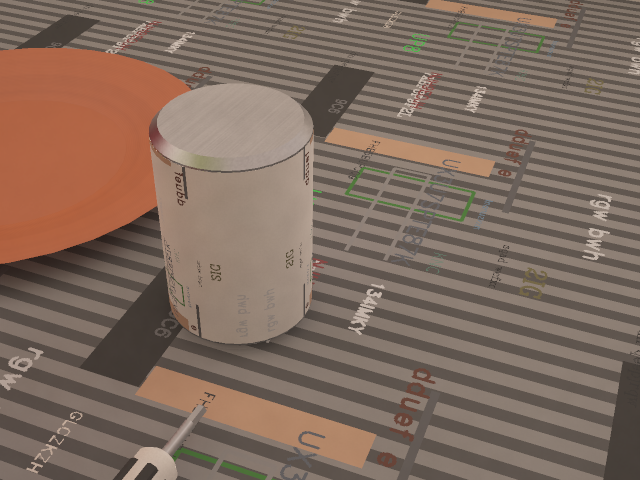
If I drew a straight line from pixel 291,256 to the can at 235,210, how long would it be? 4.4 cm
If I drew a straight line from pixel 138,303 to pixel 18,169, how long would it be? 15.3 cm
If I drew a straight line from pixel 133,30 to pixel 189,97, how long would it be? 34.5 cm
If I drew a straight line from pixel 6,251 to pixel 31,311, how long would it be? 3.8 cm
